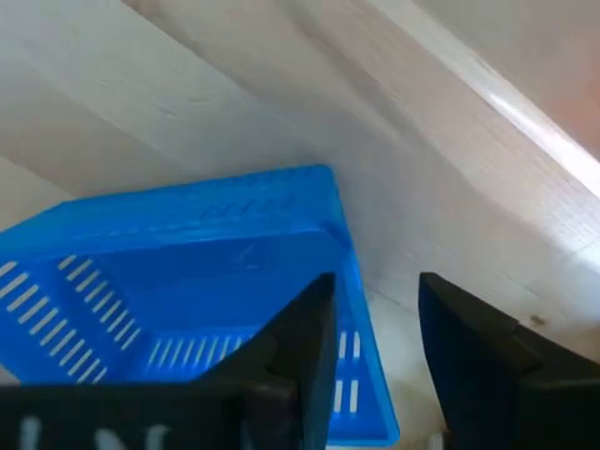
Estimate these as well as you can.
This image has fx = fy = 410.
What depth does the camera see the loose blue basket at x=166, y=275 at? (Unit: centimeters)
It's roughly 20.4 centimeters from the lens.
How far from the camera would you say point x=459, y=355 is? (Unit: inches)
Close to 3.0 inches.
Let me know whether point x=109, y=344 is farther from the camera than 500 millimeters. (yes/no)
No
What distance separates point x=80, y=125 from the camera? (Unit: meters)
Roughly 0.165 meters.
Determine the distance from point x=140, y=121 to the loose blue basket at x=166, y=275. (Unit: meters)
It comes to 0.077 meters.
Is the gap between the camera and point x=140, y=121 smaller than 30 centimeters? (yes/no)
Yes
